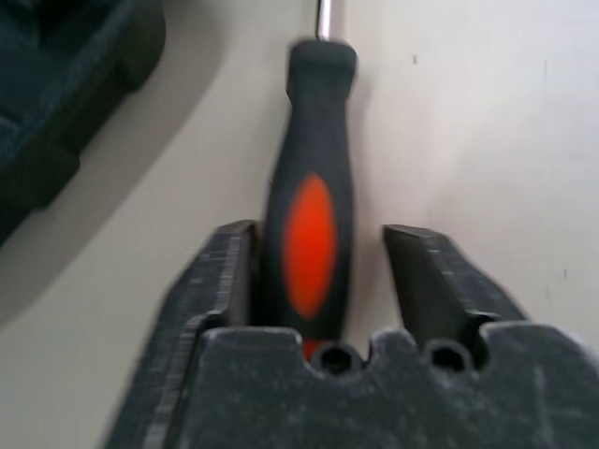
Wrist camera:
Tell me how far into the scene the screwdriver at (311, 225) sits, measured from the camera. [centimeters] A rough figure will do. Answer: 9 centimeters.
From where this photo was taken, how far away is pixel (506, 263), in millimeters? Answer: 100 millimeters.
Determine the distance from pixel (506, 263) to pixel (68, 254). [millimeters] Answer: 120 millimeters.
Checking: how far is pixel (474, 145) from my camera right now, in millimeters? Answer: 108 millimeters.
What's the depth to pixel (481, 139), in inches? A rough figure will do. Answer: 4 inches.
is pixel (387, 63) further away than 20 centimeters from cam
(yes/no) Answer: No.
